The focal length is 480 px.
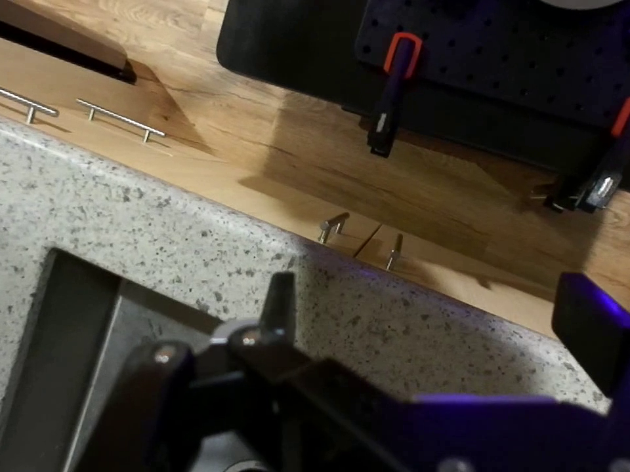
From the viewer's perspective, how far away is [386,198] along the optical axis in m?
1.217

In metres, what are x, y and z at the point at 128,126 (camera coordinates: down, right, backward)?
(-0.243, -0.410, -1.082)

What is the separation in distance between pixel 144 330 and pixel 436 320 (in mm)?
387

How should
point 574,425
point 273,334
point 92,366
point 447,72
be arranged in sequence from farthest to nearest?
point 92,366 > point 447,72 > point 273,334 > point 574,425

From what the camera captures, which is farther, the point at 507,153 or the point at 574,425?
the point at 507,153

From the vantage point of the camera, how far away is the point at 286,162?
1.258m

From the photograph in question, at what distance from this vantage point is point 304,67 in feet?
1.605

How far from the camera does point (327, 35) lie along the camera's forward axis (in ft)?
1.574

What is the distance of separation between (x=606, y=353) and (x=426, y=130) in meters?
0.372

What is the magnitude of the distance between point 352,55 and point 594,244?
936 millimetres

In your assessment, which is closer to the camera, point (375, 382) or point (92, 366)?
point (375, 382)

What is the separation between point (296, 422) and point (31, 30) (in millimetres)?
1087

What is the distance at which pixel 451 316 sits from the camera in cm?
39.1

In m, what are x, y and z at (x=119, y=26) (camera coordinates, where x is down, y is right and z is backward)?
(-0.562, -0.523, -1.313)

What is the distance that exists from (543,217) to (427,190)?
11.20 inches

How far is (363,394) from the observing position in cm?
8.8

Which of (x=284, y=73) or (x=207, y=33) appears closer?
(x=284, y=73)

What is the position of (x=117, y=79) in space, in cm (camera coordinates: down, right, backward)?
(-37.4, -47.1, -117.0)

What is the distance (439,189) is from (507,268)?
0.258 meters

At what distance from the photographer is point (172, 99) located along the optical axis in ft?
4.277

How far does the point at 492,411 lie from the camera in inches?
3.62

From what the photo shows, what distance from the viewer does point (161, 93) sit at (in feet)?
4.294

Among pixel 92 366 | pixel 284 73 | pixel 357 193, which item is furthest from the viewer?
pixel 357 193
